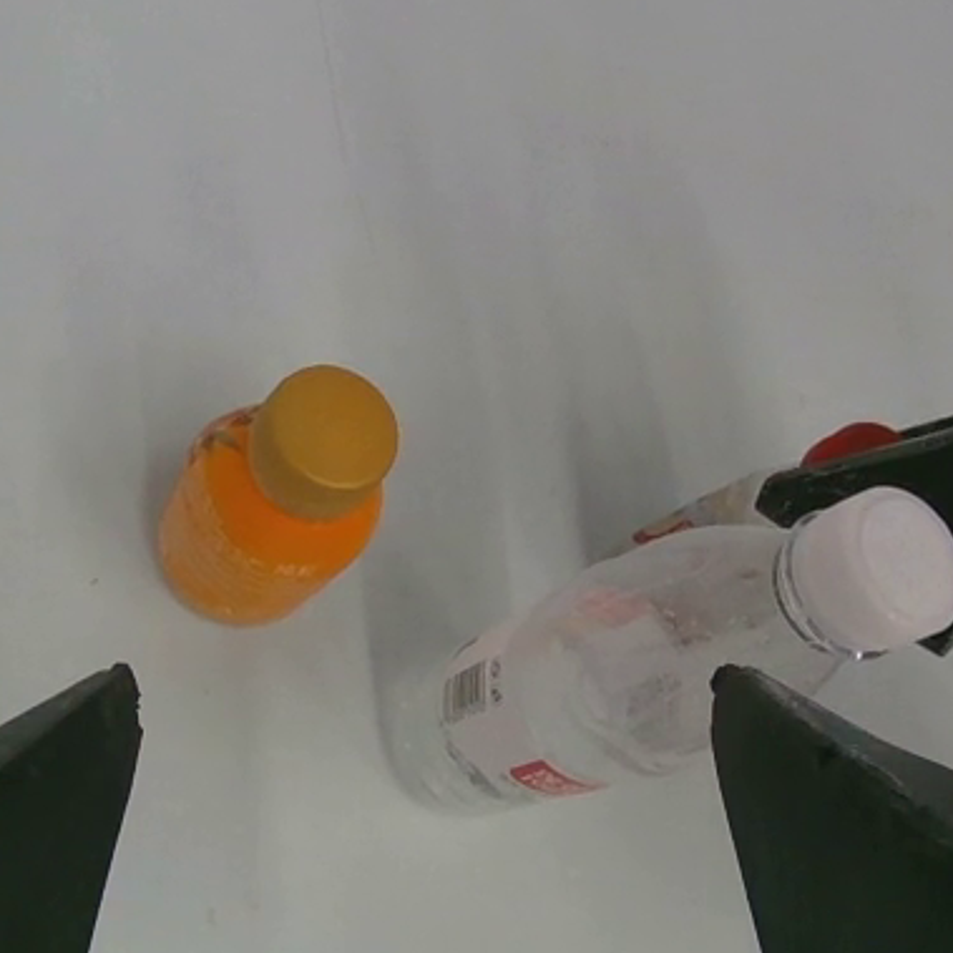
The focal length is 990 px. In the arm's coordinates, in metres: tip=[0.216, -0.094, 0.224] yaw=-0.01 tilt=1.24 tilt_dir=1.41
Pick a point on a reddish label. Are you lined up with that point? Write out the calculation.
Reddish label: pixel (539, 773)
Where the gripper would land, going straight down: (181, 808)
Gap right in the picture ≈ 0.089 m
Gap up in the picture ≈ 0.005 m
Picture right, in the arm's axes = (cos(yaw), sin(yaw)) = (cos(-0.01), sin(-0.01)) = (1.000, -0.010)
Picture up, in the arm's axes = (-sin(yaw), cos(yaw)) = (0.010, 1.000)
Move = gap right · picture right + gap up · picture up = 0.089 · (1.000, -0.010) + 0.005 · (0.010, 1.000) = (0.089, 0.004) m
Goal = tip + move = (0.216, -0.094) + (0.089, 0.004) = (0.305, -0.090) m
Length of the move = √(0.089² + 0.004²) = 0.089 m
Lined up (within 0.02 m)? 0.089 ≥ 0.02, so no
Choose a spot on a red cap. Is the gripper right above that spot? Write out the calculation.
Red cap: pixel (853, 438)
Where the gripper would land, going straight down: (181, 808)
Gap right in the picture ≈ 0.186 m
Gap up in the picture ≈ 0.111 m
Picture right, in the arm's axes = (cos(yaw), sin(yaw)) = (cos(-0.01), sin(-0.01)) = (1.000, -0.010)
Picture up, in the arm's axes = (-sin(yaw), cos(yaw)) = (0.010, 1.000)
Move = gap right · picture right + gap up · picture up = 0.186 · (1.000, -0.010) + 0.111 · (0.010, 1.000) = (0.187, 0.109) m
Goal = tip + move = (0.216, -0.094) + (0.187, 0.109) = (0.403, 0.015) m
Length of the move = √(0.187² + 0.109²) = 0.216 m
Lined up (within 0.02 m)? 0.216 ≥ 0.02, so no
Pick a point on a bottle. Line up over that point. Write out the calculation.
Bottle: pixel (270, 514)
Where the gripper would land, going straight down: (181, 808)
Gap right in the picture ≈ 0.005 m
Gap up in the picture ≈ 0.077 m
Picture right, in the arm's axes = (cos(yaw), sin(yaw)) = (cos(-0.01), sin(-0.01)) = (1.000, -0.010)
Picture up, in the arm's axes = (-sin(yaw), cos(yaw)) = (0.010, 1.000)
Move = gap right · picture right + gap up · picture up = 0.005 · (1.000, -0.010) + 0.077 · (0.010, 1.000) = (0.006, 0.077) m
Goal = tip + move = (0.216, -0.094) + (0.006, 0.077) = (0.222, -0.017) m
Length of the move = √(0.006² + 0.077²) = 0.077 m
Lined up already (within 0.02 m)? 0.077 ≥ 0.02, so no
